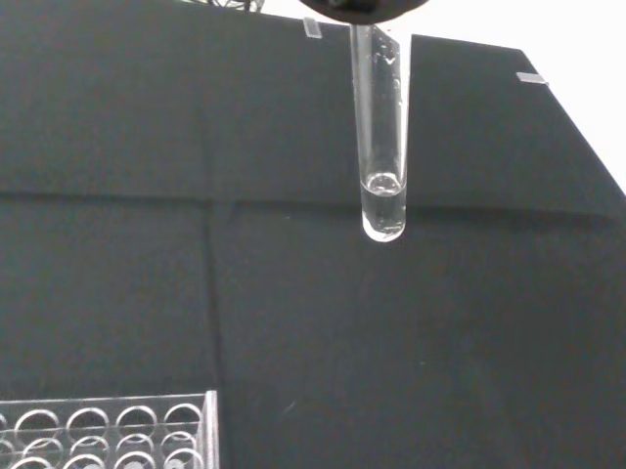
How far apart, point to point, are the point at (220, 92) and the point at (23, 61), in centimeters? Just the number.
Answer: 19
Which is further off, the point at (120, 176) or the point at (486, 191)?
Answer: point at (486, 191)
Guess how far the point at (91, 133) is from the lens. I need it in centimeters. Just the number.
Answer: 55
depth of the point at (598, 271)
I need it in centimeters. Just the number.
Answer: 60
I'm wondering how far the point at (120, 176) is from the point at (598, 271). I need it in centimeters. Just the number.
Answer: 47
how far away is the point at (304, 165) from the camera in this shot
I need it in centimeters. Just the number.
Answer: 60
